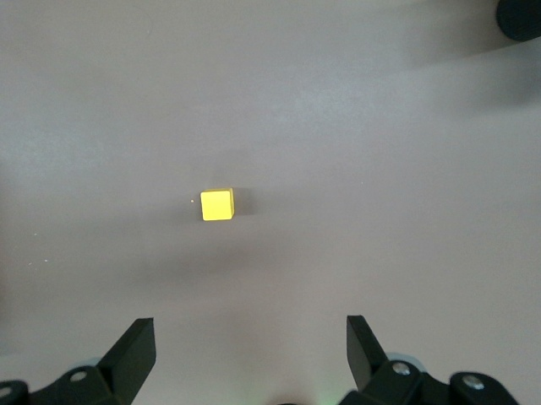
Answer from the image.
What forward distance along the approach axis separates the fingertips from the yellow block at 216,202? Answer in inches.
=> 15.4
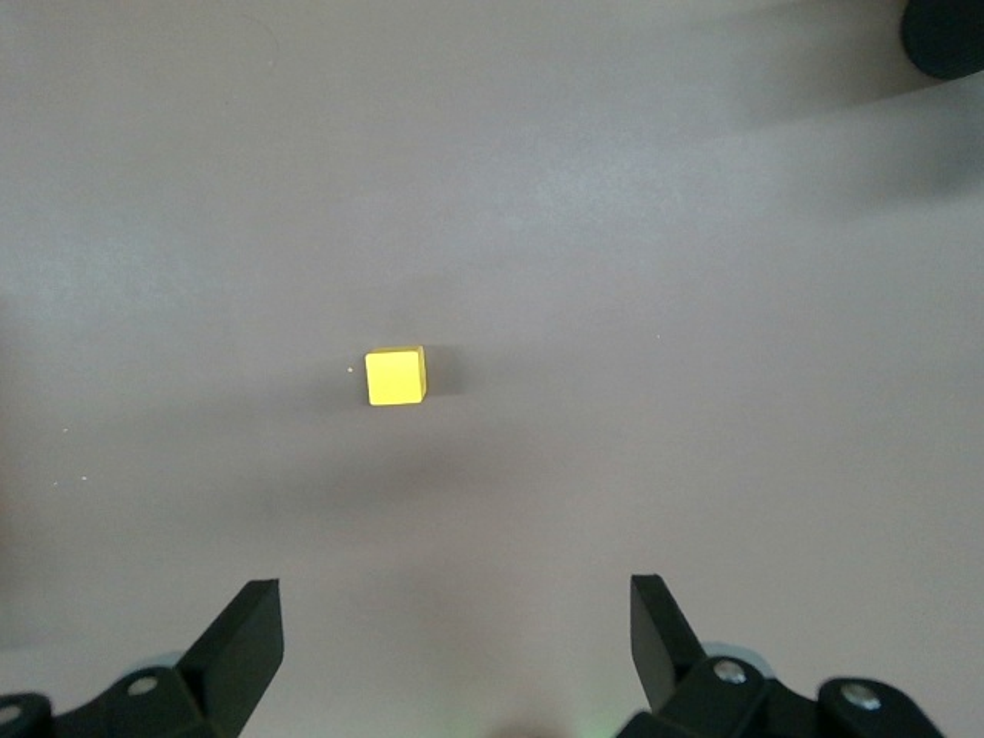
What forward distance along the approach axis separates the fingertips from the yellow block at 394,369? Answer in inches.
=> 15.5
